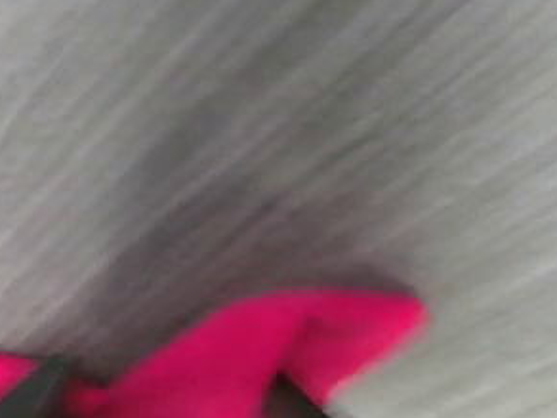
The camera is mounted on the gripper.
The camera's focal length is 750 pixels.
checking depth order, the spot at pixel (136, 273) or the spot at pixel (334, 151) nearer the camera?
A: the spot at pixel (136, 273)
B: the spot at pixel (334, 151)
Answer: B
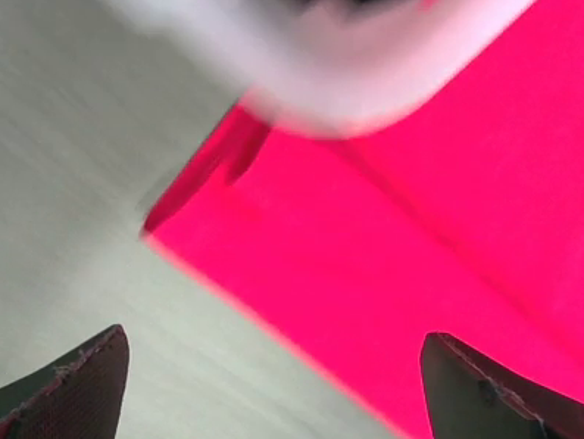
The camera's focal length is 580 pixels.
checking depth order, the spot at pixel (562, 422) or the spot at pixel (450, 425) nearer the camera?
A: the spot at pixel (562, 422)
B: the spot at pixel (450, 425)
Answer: A
